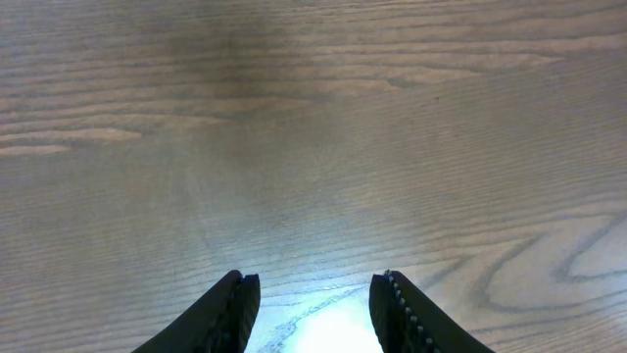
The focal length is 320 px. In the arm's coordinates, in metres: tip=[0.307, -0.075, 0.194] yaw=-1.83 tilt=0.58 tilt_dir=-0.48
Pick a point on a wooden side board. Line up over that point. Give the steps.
Wooden side board: at (449, 181)
Going straight down, the gripper lands at: (282, 237)
Gap right in the image ≈ 0.167 m
Gap up in the image ≈ 0.055 m
Image right, in the arm's axes = (cos(yaw), sin(yaw)) = (cos(-1.83), sin(-1.83)) = (-0.256, -0.967)
Image up, in the arm's axes = (-sin(yaw), cos(yaw)) = (0.967, -0.256)
Move = gap right × image right + gap up × image up = 0.167 × (-0.256, -0.967) + 0.055 × (0.967, -0.256) = (0.010, -0.176) m
New position = tip + move = (0.307, -0.075) + (0.010, -0.176) = (0.317, -0.251) m
Distance to move = √(0.010² + (-0.176)²) = 0.176 m
Already lined up (within 0.02 m)? 0.176 ≥ 0.02, so no
